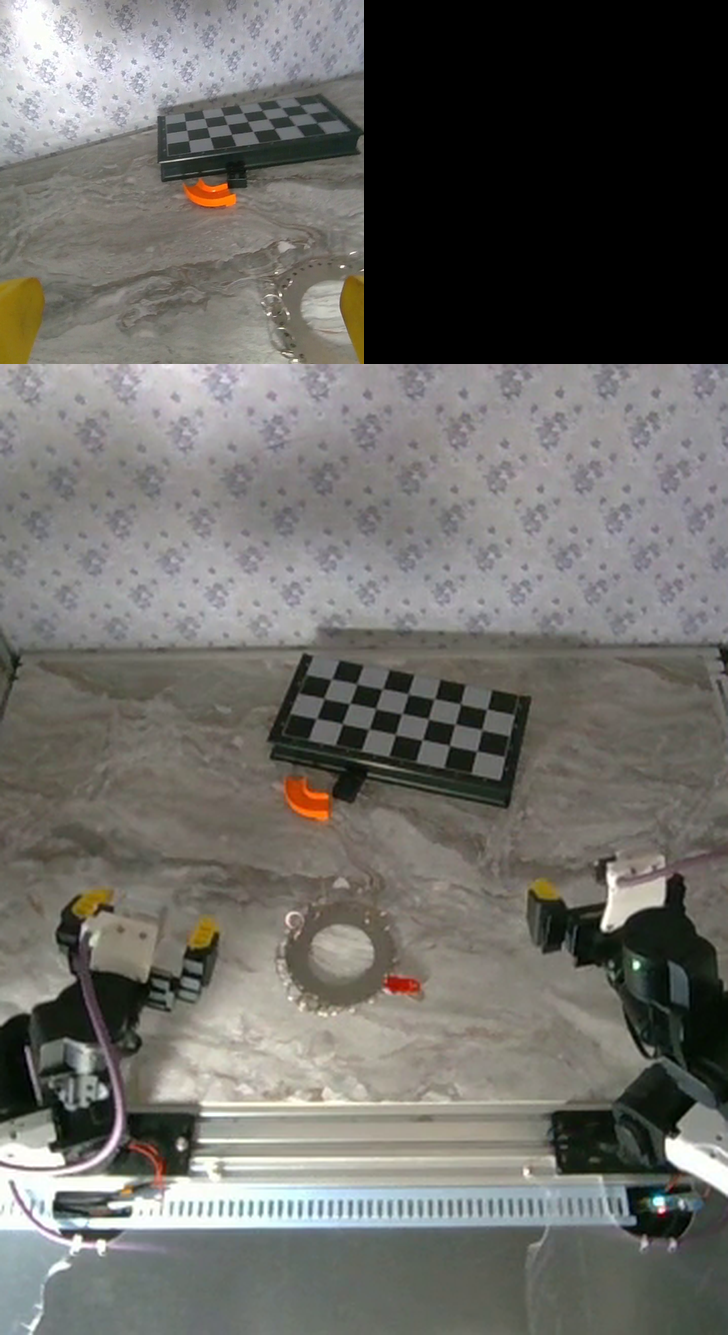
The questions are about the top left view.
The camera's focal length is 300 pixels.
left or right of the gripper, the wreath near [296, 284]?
Right

